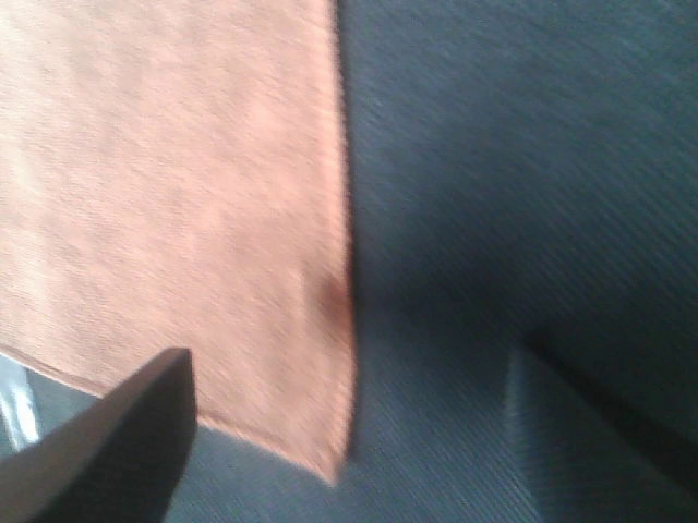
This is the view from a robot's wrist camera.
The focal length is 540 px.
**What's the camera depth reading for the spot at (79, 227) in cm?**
Roughly 16.9 cm.

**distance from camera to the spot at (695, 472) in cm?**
Maybe 7.0 cm.

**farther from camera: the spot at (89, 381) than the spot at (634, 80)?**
Yes

